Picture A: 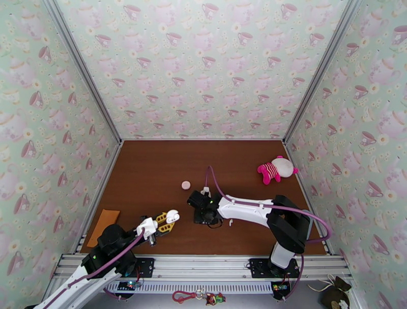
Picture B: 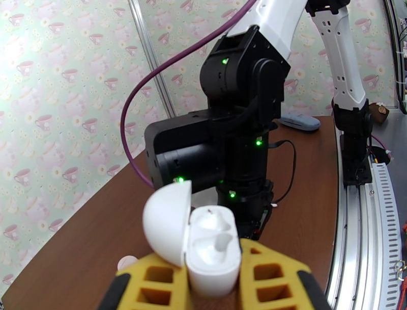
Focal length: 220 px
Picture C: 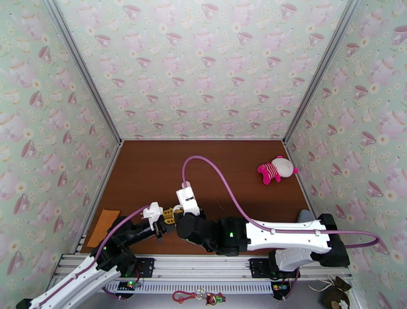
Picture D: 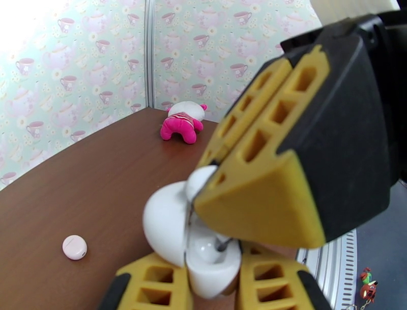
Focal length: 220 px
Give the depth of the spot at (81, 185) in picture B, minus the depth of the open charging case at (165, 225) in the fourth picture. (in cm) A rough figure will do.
57 centimeters.
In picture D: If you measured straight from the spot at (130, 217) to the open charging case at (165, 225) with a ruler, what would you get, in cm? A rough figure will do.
Roughly 36 centimeters.
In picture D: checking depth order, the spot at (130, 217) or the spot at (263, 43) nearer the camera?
The spot at (130, 217).
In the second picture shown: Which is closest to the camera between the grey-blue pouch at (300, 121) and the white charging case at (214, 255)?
The white charging case.
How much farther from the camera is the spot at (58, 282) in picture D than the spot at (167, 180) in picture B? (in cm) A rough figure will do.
5 centimeters.
